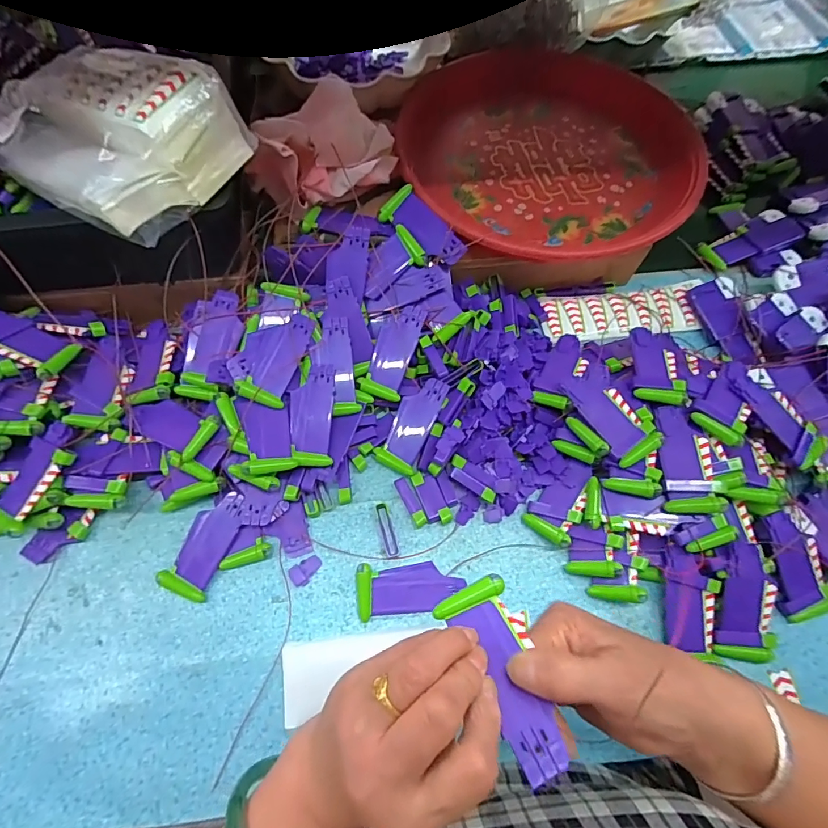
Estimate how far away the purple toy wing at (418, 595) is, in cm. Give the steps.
Edge pixels: (356, 590), (466, 585)
Real size ≈ 9.1 cm
Size in pixels = √((466 - 356)² + (590 - 585)²) = 110 px
Focal length ≈ 440 px
Distance = focal length · real size / size in pixels = 440 · 9.1 / 110 = 36.4 cm
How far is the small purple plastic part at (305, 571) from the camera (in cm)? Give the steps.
Edge pixels: (290, 581), (321, 560)
Real size ≈ 3.1 cm
Size in pixels = √((321 - 290)² + (581 - 560)²) = 37 px
Distance = focal length · real size / size in pixels = 440 · 3.1 / 37 = 36.9 cm
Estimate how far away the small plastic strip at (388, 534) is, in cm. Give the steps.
Edge pixels: (380, 502), (394, 558)
Real size ≈ 5.0 cm
Size in pixels = √((394 - 380)² + (558 - 502)²) = 58 px
Distance = focal length · real size / size in pixels = 440 · 5.0 / 58 = 37.9 cm
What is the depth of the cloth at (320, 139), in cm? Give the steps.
Edge pixels: (256, 189), (372, 120)
Real size ≈ 12.6 cm
Size in pixels = √((372 - 256)² + (189 - 120)²) = 135 px
Distance = focal length · real size / size in pixels = 440 · 12.6 / 135 = 41.1 cm
